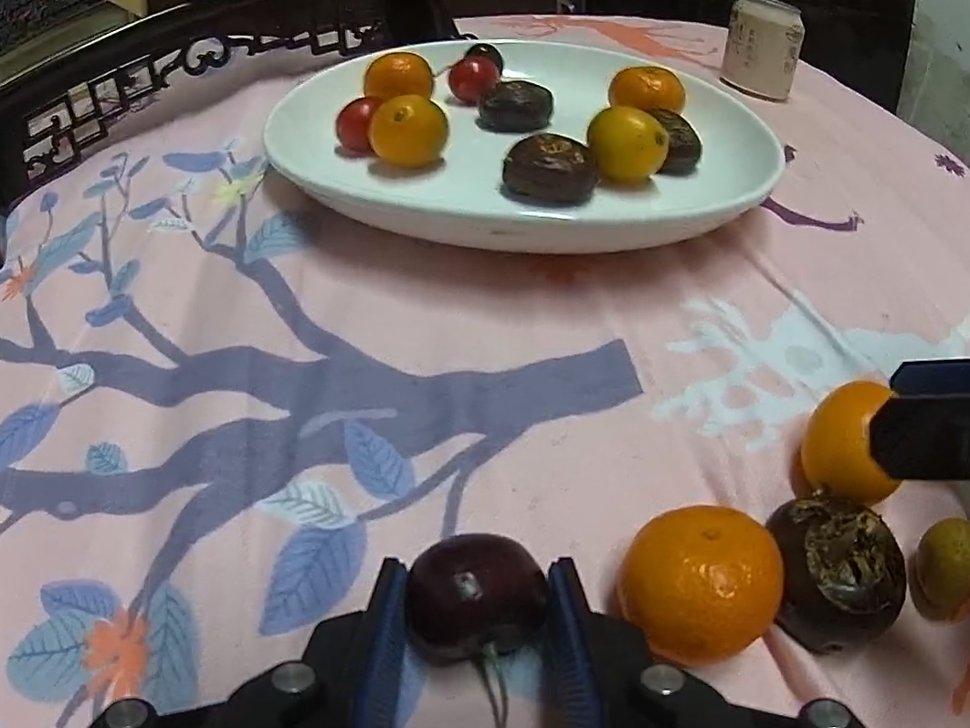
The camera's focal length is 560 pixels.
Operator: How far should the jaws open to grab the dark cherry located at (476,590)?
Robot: Roughly 29 millimetres.
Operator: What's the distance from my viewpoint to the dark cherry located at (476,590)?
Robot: 105 millimetres from the camera.
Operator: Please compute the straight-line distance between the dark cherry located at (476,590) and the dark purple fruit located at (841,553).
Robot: They're about 88 millimetres apart.
